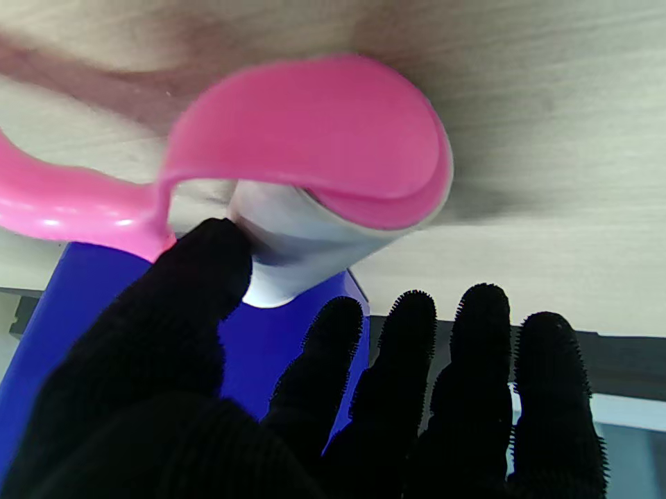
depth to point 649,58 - 7.7 centimetres
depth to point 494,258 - 18.9 centimetres
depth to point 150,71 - 10.3 centimetres
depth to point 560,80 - 8.5 centimetres
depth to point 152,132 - 12.8 centimetres
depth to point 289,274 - 11.0 centimetres
